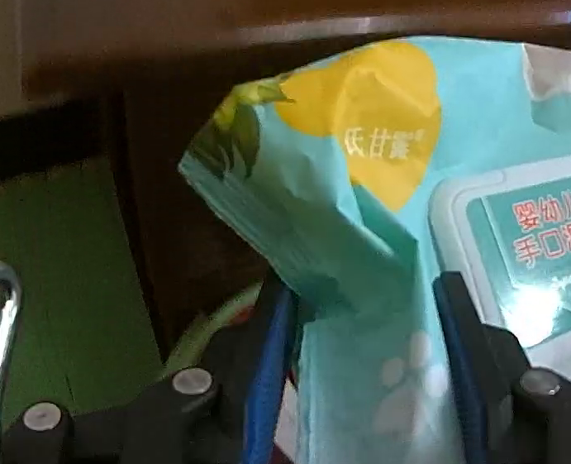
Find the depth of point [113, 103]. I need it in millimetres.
209 mm

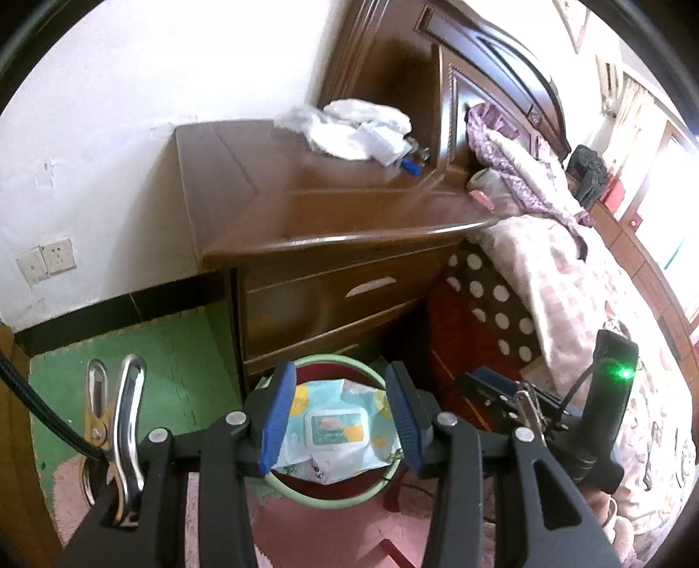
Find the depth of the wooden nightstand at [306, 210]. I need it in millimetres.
247 mm

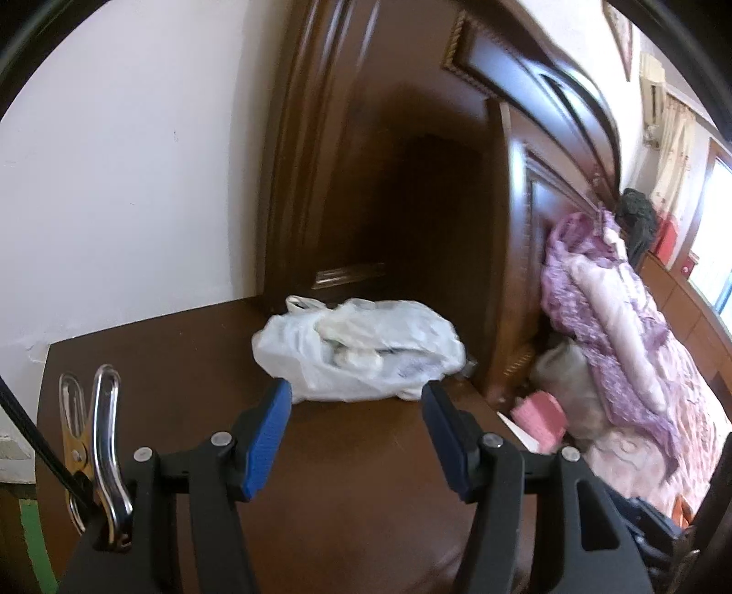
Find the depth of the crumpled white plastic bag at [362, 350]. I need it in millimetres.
207 mm

